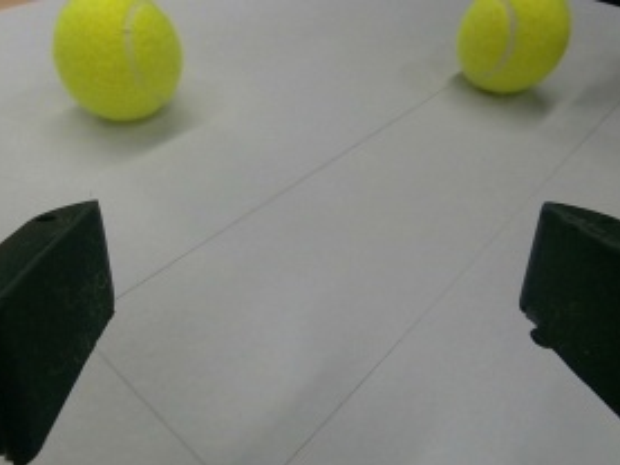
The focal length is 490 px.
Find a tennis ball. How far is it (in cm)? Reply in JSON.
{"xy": [117, 45], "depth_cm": 23.3}
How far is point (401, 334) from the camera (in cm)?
18.7
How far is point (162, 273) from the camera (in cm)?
19.8
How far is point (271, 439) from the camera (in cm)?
15.4
